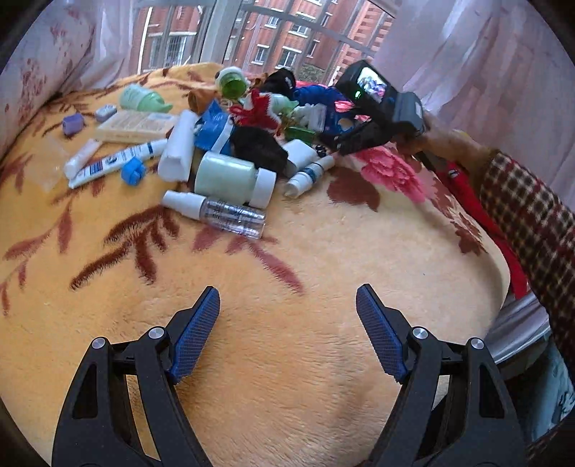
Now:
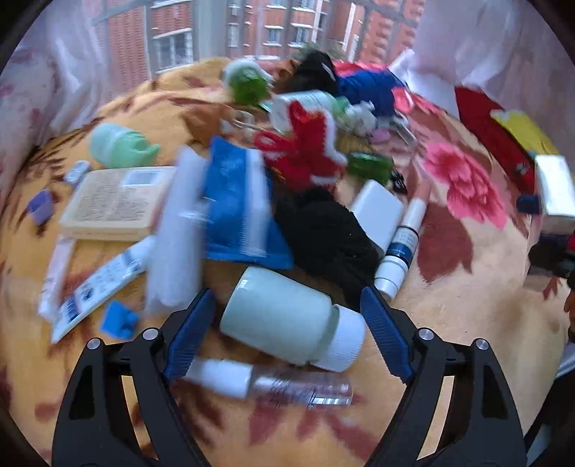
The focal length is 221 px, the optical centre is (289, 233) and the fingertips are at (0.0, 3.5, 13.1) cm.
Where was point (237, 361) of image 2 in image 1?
[198, 195]
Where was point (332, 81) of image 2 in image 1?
[289, 88]
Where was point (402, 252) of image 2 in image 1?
[310, 172]
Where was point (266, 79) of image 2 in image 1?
[246, 85]
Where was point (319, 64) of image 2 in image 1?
[283, 77]
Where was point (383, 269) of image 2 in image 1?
[296, 176]
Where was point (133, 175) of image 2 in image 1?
[153, 115]
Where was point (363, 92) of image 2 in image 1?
[309, 97]
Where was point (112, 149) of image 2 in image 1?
[140, 99]
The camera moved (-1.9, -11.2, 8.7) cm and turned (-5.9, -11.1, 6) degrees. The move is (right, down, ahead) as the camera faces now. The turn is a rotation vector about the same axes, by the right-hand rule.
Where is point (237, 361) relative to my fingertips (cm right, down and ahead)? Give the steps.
Match in image 1: (198, 195)
Lens distortion: too large to triangulate
Depth by eye ≈ 10.6 cm
Right of the camera ≈ -2.8 cm
Down from the camera ≈ 7.1 cm
From the fingertips = (right, down, depth) - fingertips = (-2.8, 7.1, 10.6) - (0.0, 3.5, 13.1) = (-2.8, 3.6, -2.5) cm
Would the fingertips close on that exact spot? no
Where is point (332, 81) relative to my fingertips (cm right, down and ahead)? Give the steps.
Match in image 1: (289, 88)
Lens distortion: too large to triangulate
Depth by eye ≈ 22.2 cm
Right of the camera ≈ 5.3 cm
Down from the camera ≈ -18.8 cm
From the fingertips = (right, down, depth) - fingertips = (5.3, -18.8, 22.2) - (0.0, 3.5, 13.1) = (5.3, -22.3, 9.1) cm
Would the fingertips close on that exact spot? no
